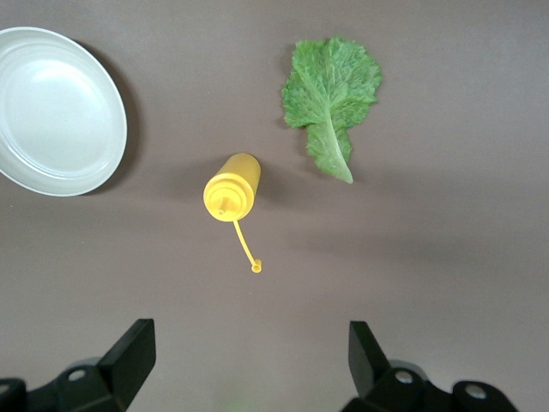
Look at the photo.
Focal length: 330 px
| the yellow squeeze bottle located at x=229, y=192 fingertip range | 0.16 meters. |
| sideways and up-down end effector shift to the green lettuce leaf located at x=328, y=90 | Right: 0.08 meters / up: 0.17 meters. |
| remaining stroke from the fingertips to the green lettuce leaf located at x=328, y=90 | 0.25 meters. |
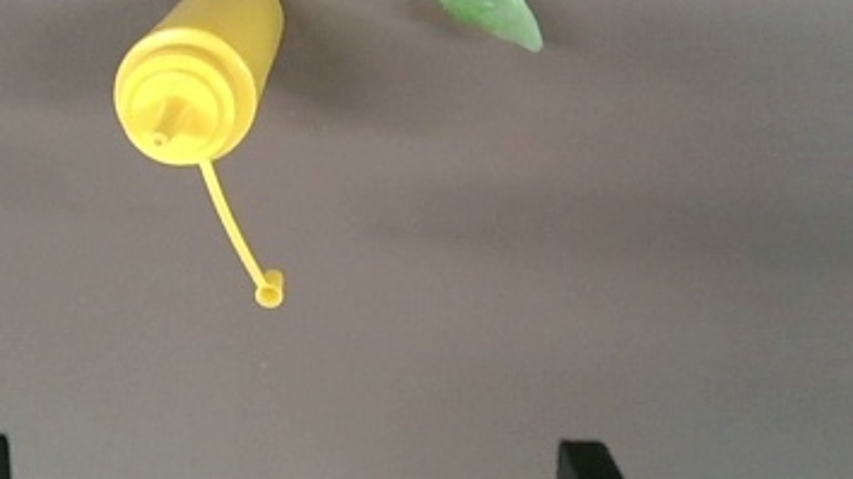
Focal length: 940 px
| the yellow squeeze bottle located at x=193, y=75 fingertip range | 0.16 meters. |
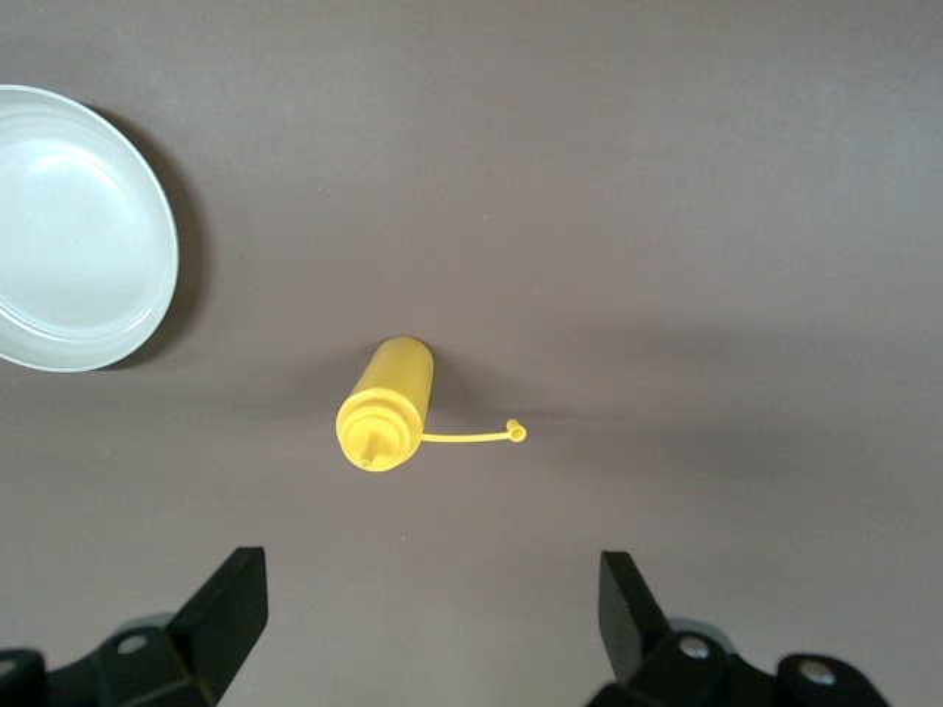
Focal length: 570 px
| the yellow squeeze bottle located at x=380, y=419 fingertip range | 0.14 meters. |
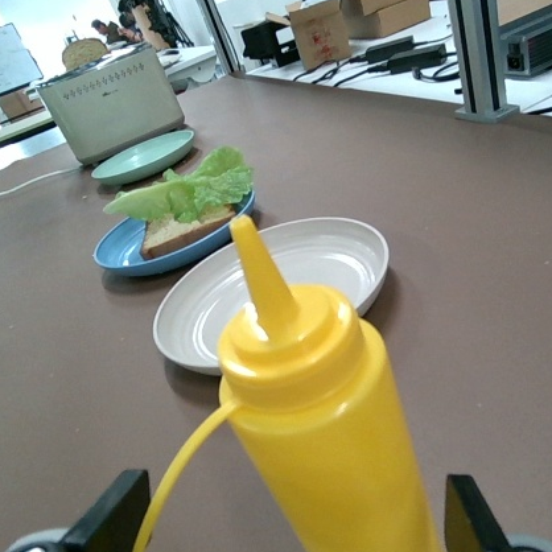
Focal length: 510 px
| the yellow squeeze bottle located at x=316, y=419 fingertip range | 0.04 meters. |
